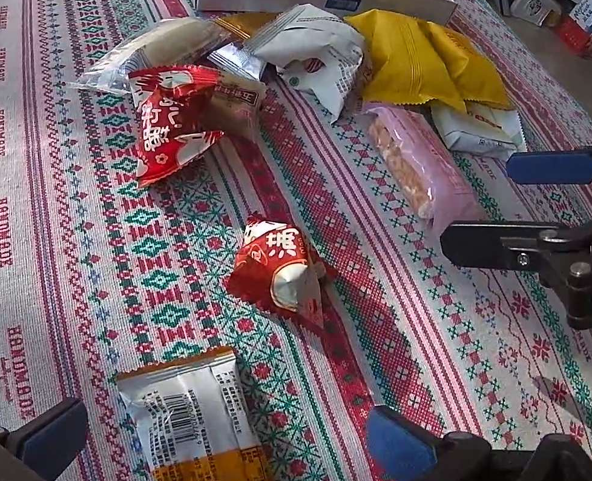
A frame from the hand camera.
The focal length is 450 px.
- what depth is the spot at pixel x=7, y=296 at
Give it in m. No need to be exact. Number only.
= 0.17
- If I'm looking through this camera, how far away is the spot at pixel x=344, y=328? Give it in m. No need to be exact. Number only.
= 0.21
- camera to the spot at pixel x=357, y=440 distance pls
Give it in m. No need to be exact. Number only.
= 0.18
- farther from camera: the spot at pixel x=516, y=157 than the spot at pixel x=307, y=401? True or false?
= True.
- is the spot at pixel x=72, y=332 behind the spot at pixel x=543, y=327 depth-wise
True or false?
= False.
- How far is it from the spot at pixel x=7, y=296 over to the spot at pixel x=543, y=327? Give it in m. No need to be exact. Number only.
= 0.29
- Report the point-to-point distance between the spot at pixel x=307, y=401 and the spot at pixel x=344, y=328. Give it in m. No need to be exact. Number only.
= 0.04
